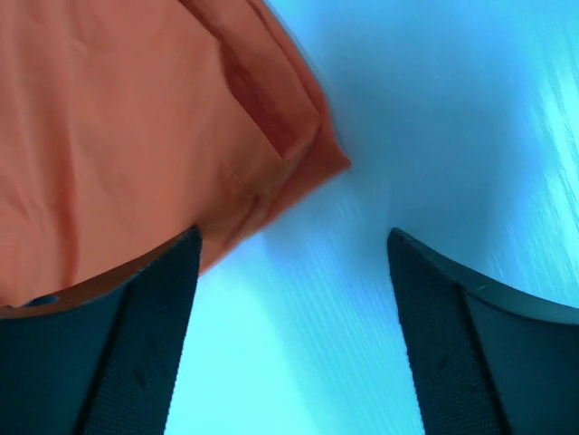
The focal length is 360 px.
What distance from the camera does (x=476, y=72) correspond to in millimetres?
128

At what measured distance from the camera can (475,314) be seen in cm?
7.8

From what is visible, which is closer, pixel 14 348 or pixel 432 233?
pixel 14 348

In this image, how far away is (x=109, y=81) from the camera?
200 mm

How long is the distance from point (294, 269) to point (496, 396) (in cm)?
12.2

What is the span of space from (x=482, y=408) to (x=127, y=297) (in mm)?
87

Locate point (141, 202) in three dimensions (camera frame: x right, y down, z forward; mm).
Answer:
(-85, -8, 205)

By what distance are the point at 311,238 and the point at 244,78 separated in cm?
8.2

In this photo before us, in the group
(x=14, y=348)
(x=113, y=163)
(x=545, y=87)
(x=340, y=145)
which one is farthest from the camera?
(x=113, y=163)

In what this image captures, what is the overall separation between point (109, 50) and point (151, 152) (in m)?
0.06

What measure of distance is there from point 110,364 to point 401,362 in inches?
5.42

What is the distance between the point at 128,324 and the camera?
8.9 cm

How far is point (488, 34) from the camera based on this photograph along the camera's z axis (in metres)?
0.12

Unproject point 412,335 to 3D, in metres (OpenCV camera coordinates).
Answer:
(0.042, 0.040, 0.118)

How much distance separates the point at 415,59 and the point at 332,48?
0.04m

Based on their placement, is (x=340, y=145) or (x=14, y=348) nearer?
(x=14, y=348)

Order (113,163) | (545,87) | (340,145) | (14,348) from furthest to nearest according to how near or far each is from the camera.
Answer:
(113,163) > (340,145) > (545,87) > (14,348)

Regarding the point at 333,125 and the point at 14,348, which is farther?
the point at 333,125

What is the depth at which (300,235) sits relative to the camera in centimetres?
17.9

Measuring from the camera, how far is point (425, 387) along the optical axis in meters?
0.11

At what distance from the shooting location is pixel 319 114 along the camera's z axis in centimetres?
15.3

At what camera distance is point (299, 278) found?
18.8 centimetres

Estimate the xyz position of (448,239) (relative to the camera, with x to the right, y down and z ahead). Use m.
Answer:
(0.068, 0.010, 0.149)
